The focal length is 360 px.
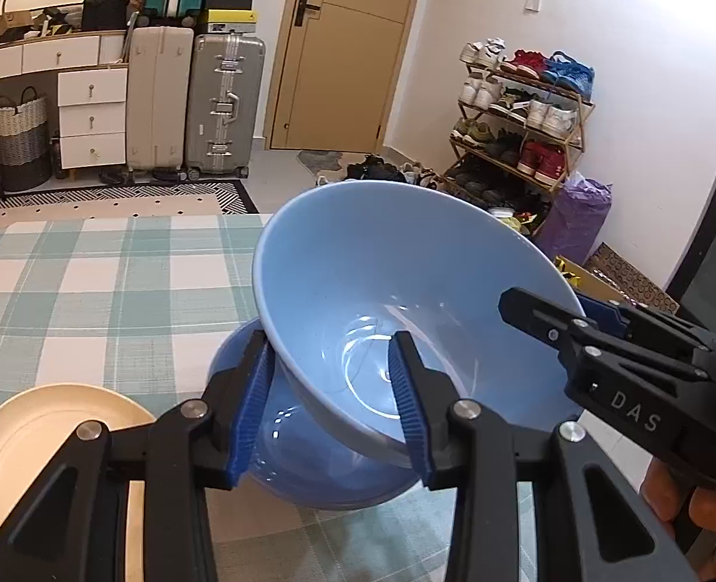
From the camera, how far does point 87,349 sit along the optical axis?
37.4 centimetres

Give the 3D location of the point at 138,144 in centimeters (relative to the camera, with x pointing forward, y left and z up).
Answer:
(174.7, 133.1, 85.6)

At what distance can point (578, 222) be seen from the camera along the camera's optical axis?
169.1 cm

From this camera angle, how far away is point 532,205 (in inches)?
76.86

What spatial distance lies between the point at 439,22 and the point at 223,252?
305.9cm

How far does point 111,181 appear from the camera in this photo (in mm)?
1752

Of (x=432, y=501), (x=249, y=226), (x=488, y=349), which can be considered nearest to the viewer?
(x=488, y=349)

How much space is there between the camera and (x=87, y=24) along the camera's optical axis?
115.2cm

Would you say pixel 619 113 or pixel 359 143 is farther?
pixel 359 143

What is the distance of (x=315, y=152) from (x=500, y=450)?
3.241 m

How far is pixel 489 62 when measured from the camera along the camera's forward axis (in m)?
1.945

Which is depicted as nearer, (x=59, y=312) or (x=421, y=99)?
(x=59, y=312)

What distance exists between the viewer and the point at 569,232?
171.1 cm

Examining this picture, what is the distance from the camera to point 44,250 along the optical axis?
475mm

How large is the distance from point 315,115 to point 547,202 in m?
2.022

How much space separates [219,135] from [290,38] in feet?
3.606

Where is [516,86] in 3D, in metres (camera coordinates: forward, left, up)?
(1.955, -1.105, 1.330)

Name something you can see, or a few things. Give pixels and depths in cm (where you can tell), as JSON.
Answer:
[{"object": "light blue bowl", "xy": [354, 260], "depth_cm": 21.2}, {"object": "checked table", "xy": [78, 289], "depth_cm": 44.2}, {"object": "cream plate", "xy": [37, 442]}, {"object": "darker blue bowl", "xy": [318, 471]}]
